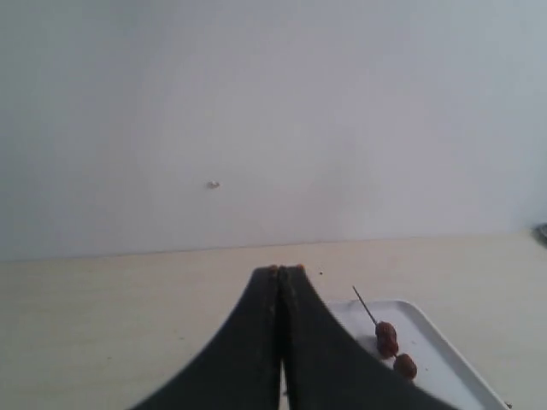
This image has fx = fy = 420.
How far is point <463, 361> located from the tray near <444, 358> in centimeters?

Looks like 2.1 centimetres.

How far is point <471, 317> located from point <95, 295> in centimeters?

Looks like 54.3 centimetres.

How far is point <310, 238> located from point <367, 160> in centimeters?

Looks like 18.4 centimetres.

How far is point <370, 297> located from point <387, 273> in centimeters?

Looks like 9.2 centimetres.

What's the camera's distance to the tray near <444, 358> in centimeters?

52.9 centimetres or so.

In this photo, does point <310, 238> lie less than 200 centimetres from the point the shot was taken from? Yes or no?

Yes.

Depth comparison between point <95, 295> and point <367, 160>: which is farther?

It would be point <367, 160>.

